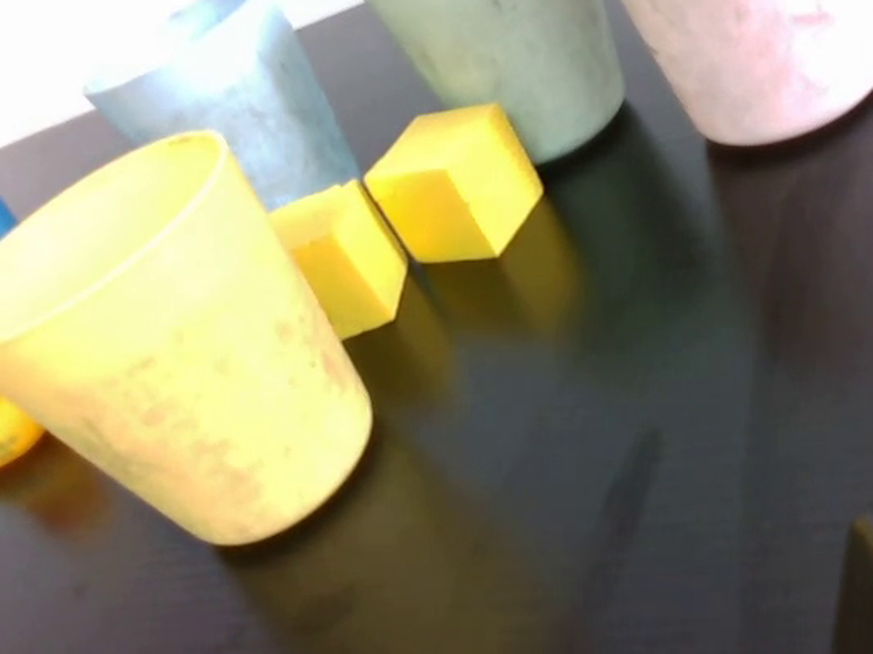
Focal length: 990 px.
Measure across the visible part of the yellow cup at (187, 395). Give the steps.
Real size ≈ 10.1 cm
Edge pixels: (67, 191), (270, 535)
Size in the image = sqrt((270 - 67)^2 + (535 - 191)^2) = 399 px
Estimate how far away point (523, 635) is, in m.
0.19
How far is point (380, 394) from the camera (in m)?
0.27
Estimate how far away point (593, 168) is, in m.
0.31
